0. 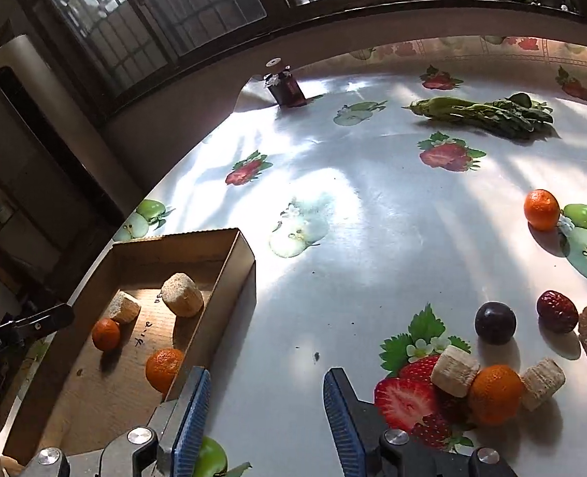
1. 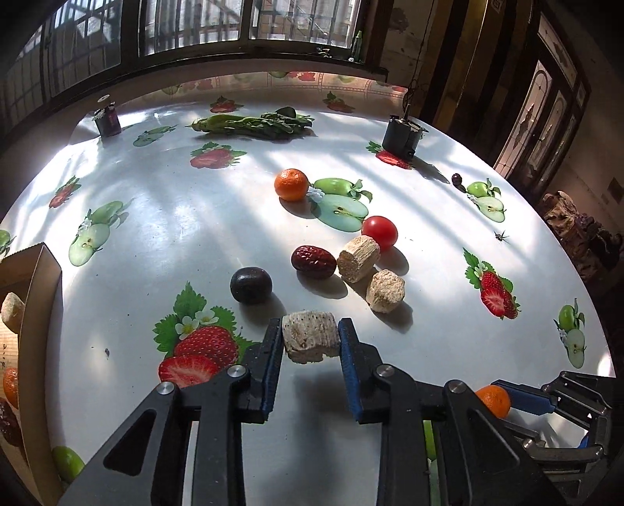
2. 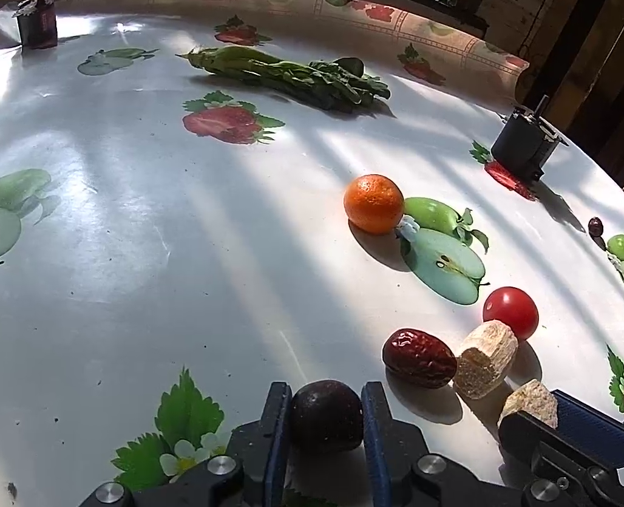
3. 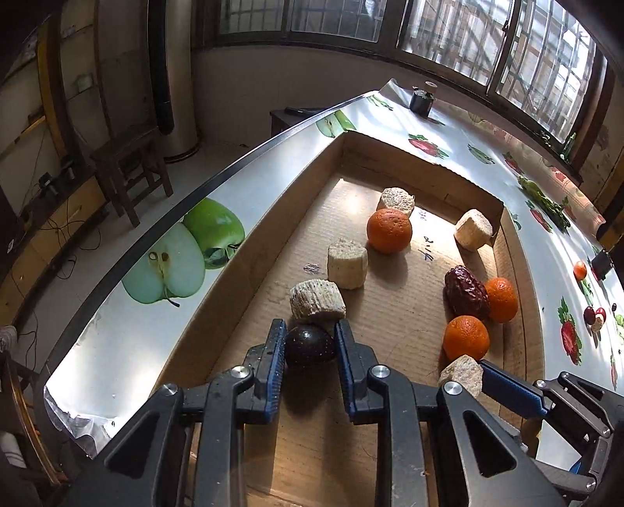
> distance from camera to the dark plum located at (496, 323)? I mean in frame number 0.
15.4 centimetres.
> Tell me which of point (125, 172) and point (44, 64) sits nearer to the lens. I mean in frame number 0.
Point (44, 64).
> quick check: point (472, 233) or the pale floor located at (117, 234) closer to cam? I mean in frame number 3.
Point (472, 233).
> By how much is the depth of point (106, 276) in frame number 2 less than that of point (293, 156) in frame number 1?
14.5 centimetres.
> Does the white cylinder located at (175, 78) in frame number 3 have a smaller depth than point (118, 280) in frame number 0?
No.
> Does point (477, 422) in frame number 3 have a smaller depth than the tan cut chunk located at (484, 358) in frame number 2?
Yes.
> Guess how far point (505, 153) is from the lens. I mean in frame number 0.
28.5 centimetres.
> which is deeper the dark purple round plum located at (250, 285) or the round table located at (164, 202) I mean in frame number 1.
The round table.
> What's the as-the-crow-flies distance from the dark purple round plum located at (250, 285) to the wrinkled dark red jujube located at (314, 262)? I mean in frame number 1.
4.7 centimetres.
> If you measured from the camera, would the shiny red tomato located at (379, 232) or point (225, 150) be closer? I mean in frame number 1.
The shiny red tomato located at (379, 232).
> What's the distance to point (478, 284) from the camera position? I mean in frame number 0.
19.6 centimetres.
